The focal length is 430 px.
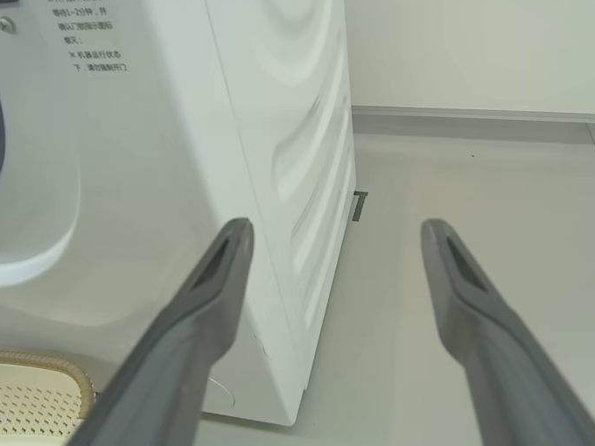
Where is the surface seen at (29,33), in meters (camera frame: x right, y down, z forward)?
(-0.148, -0.105, 0.240)

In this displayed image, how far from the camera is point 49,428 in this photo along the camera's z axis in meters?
0.51

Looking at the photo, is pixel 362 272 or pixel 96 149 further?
pixel 362 272

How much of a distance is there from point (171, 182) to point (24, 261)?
0.710 feet

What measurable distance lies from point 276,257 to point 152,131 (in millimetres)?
180

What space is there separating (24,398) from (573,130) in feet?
3.47

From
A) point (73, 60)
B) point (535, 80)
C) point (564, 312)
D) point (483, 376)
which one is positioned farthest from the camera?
point (535, 80)

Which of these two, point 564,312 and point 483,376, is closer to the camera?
point 483,376

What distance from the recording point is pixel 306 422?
50.9 cm

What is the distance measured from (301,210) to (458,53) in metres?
0.53

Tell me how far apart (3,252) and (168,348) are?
1.331 ft

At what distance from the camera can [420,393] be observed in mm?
516

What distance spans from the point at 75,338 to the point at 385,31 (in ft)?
2.32

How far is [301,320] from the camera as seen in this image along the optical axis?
0.48 m

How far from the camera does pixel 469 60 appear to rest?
0.79 meters

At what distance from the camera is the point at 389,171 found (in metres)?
0.87

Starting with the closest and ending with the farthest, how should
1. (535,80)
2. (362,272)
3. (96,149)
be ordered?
(96,149)
(362,272)
(535,80)

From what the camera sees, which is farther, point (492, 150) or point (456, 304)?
point (492, 150)

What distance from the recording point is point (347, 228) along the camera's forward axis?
75.3 cm

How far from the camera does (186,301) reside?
84 millimetres

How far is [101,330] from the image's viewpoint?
0.41m

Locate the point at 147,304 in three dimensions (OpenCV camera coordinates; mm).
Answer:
(-126, 68, 365)

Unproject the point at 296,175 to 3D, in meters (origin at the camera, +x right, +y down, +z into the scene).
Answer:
(-0.003, -0.049, 0.438)
